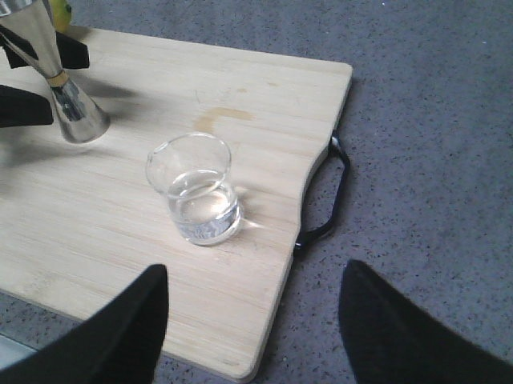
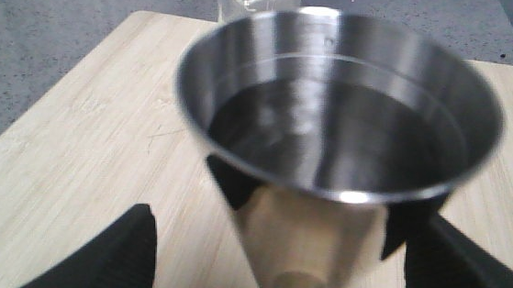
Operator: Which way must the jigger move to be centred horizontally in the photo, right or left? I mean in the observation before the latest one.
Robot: right
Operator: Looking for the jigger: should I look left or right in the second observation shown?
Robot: right
